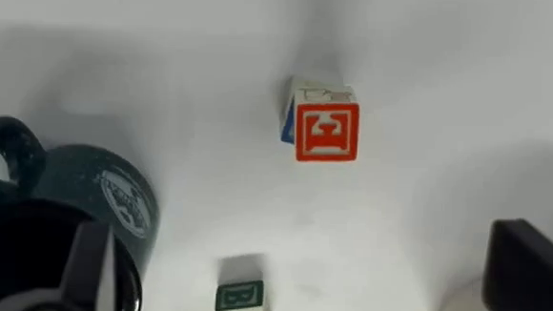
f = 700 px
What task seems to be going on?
The gripper seems to be handling or approaching objects on a white surface, perhaps the mug or the letter blocks.

Please report the distance between the lens and the red-topped letter block at pixel (326,132). In cm, please. Leave out the unit.
34.7

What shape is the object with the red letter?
It is a cube.

If I'm looking through this camera, how far away is the spot at (292,118)? In cm, please. Leave out the unit.
37.4

Less than 30 cm between the lens and the spot at (373,259)? Reply YES or NO.
NO

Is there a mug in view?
Yes, there is a dark green mug on the left.

